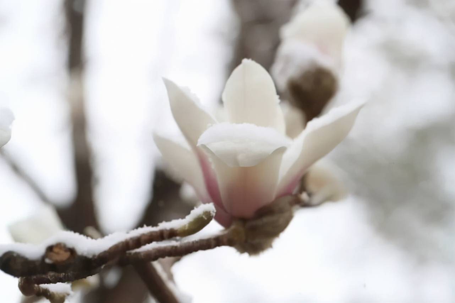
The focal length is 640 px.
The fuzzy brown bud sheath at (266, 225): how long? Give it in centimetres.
3.5 cm

